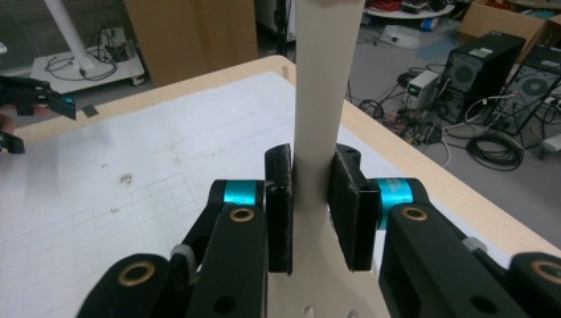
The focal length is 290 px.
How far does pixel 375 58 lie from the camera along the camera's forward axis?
211.3cm

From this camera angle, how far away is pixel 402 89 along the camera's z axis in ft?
5.855

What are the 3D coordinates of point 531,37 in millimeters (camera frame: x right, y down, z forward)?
(1584, -762, 1807)

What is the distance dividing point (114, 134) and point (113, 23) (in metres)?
2.112

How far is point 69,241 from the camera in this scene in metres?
0.334

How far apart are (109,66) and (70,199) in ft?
6.071

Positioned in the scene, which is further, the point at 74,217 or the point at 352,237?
the point at 74,217

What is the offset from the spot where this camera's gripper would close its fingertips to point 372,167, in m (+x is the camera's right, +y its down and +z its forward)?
(0.120, 0.006, 0.289)

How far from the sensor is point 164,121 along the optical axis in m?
0.507

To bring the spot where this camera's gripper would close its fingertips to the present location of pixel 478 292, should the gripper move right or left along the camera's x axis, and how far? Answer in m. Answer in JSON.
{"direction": "right", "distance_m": 0.023}

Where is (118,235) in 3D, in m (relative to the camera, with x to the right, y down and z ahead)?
(-0.191, 0.091, 0.338)

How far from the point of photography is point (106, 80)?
177.3cm

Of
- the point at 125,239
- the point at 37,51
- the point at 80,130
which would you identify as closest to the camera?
the point at 125,239

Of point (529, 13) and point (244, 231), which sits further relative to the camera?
point (529, 13)

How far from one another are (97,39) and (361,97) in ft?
6.214

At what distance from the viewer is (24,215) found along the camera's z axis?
0.366m

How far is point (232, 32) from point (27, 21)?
1.472m

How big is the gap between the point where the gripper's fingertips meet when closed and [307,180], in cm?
1.5

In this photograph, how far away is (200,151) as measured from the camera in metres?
0.442

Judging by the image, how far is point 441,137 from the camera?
56.64 inches

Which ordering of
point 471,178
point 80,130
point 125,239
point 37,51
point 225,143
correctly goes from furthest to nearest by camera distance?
1. point 37,51
2. point 471,178
3. point 80,130
4. point 225,143
5. point 125,239

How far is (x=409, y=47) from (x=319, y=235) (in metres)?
2.521

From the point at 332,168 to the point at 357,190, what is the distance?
0.023 m

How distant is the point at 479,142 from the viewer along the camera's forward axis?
4.610ft

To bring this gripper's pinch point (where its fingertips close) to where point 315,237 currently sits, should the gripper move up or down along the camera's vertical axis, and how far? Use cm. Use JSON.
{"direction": "down", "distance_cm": 2.2}

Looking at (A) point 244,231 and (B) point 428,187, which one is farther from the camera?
(B) point 428,187

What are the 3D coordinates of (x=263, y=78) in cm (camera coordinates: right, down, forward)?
(-3.5, -16.8, 60.8)
